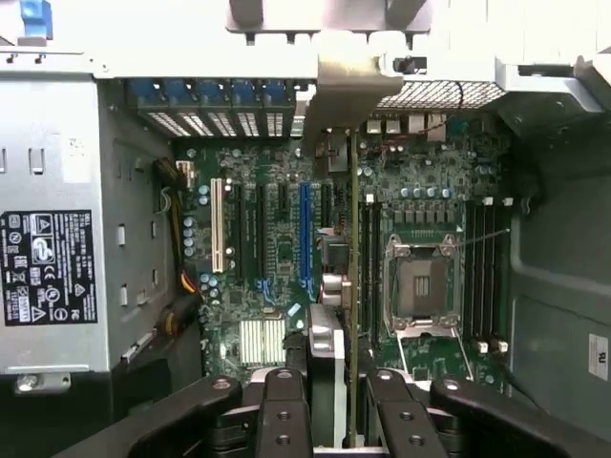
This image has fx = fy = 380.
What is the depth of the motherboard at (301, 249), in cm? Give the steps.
Actual size ≈ 31.9 cm
Endpoints: (184, 248), (507, 253)
Size in the image = √((507 − 184)² + (253 − 248)²) = 323 px
Distance = focal length × actual size / size in the image = 380 × 31.9 / 323 = 37.5 cm
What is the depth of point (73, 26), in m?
0.36
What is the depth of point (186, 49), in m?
0.20
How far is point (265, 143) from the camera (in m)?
0.36
